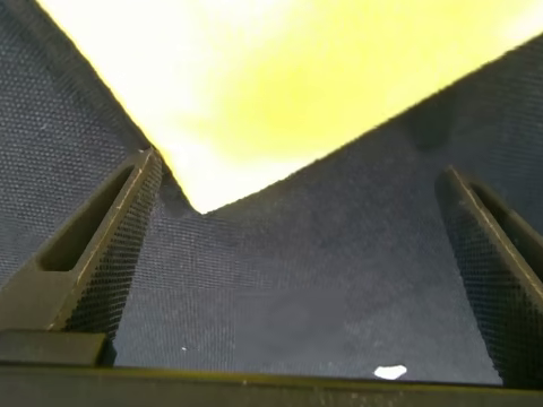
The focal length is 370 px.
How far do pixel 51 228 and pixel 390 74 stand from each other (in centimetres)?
13.5

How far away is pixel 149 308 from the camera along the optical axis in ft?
0.53

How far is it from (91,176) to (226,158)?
1.99 inches

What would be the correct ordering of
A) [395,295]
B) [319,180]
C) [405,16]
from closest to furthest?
[405,16] < [319,180] < [395,295]

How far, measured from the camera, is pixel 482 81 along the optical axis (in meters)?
0.12

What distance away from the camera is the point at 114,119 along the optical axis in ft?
0.39

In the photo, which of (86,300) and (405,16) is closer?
(86,300)

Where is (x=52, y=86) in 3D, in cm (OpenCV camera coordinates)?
(-7.0, -3.8, 11.5)

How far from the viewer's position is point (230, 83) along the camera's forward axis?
113mm

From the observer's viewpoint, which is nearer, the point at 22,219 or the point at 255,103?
the point at 255,103

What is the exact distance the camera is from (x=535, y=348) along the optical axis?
76mm

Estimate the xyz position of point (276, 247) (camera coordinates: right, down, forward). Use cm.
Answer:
(0.2, 1.7, 14.5)

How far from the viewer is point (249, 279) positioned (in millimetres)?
153

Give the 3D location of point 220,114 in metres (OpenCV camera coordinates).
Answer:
(-0.017, -0.029, 0.117)

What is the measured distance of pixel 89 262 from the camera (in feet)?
0.25

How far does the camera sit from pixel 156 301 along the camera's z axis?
0.522 ft

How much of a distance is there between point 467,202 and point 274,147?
6.0cm

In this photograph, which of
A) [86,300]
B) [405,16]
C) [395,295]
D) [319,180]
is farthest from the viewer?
[395,295]

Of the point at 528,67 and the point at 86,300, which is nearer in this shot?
the point at 86,300

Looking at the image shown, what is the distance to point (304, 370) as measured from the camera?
18.1 centimetres

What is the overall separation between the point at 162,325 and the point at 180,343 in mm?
14

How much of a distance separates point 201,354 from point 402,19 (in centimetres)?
16.1
